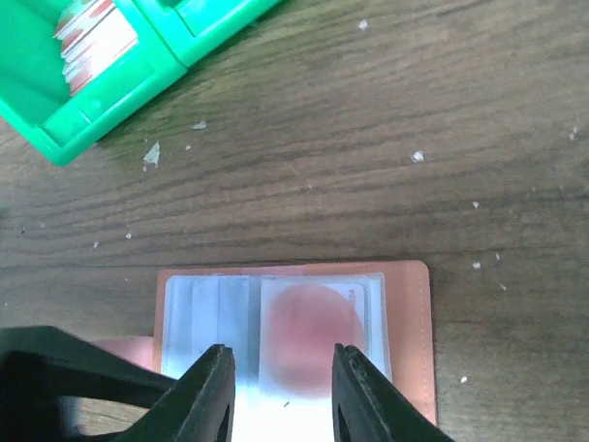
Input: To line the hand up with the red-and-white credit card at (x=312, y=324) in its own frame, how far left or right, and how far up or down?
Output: Right: 1 cm and down: 5 cm.
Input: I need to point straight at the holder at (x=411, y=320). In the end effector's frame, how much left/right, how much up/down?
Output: Right: 6 cm and down: 4 cm.
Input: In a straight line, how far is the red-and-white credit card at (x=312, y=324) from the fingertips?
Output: 9 cm.
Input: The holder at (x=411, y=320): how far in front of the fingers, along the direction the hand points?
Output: 7 cm.
